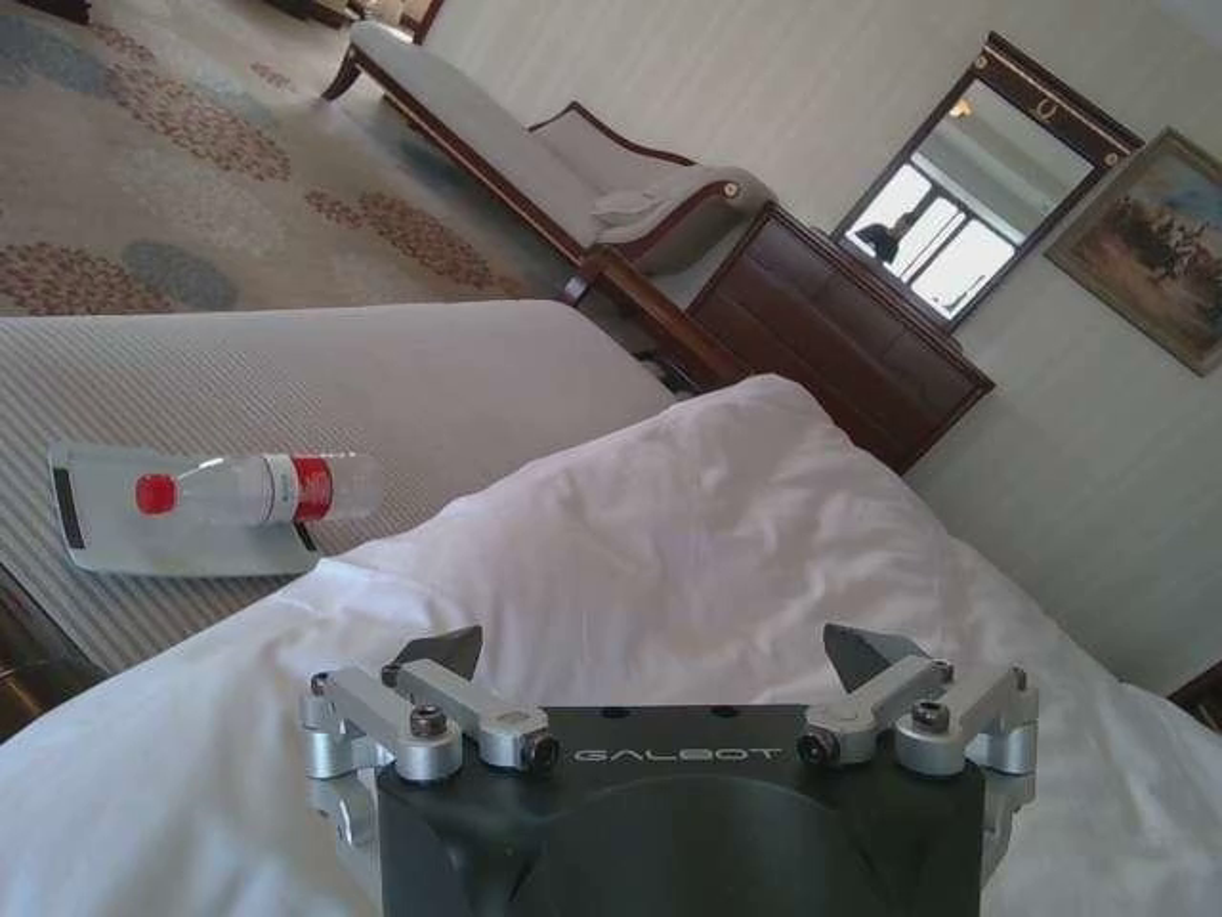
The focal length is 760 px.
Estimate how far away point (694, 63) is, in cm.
347.5
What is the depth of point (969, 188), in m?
3.17
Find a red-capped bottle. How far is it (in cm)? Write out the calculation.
Location: (251, 490)
Edges: (136, 489), (380, 489)
Size in pixels = 380 − 136 = 244 px
True size ≈ 21.2 cm
Depth = focal length × true size / size in pixels = 760 × 21.2 / 244 = 66.0 cm
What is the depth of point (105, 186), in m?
1.76
